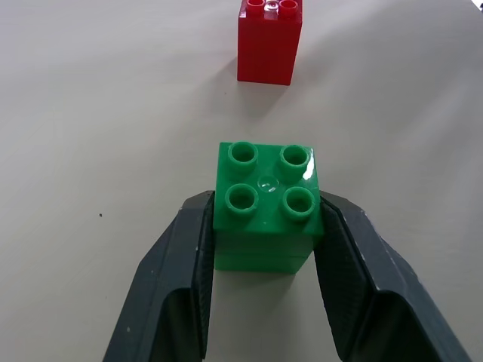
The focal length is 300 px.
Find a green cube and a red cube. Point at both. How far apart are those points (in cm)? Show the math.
Green cube: pixel (267, 220), depth ≈ 8.2 cm
Red cube: pixel (269, 24), depth ≈ 14.9 cm
Difference in the image plane ≈ 9.0 cm
Depth difference = 14.9 − 8.2 = 6.7 cm
Total distance = √(difference in the image plane² + depth difference²) = √(9.0² + 6.7²) = 11.2 cm
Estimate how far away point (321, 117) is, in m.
0.157
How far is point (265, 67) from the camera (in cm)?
16.9
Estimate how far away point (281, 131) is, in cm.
15.3
